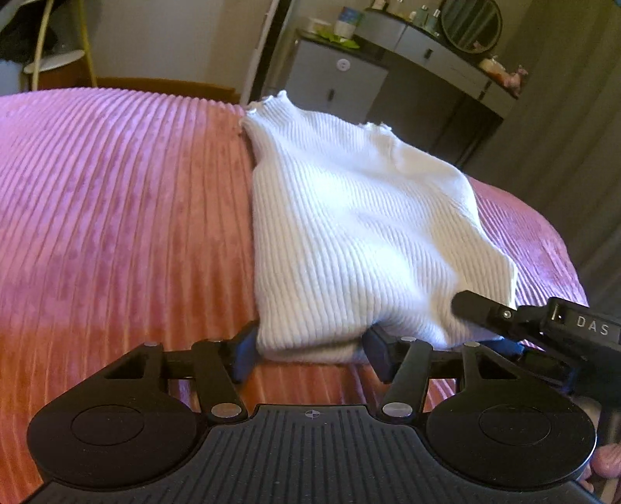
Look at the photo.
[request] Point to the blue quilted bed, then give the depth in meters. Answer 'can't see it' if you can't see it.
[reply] can't see it
[request] Please determine how far apart the point at column 276, row 73 and the point at column 111, row 207 are. Answer in meters.
[reply] 1.280
[request] What depth does the camera see the point at column 151, row 85 at, in meters?
[reply] 1.292
[request] Can you see a pink bed? Write 1 for yes and 0 for no.
[reply] 1
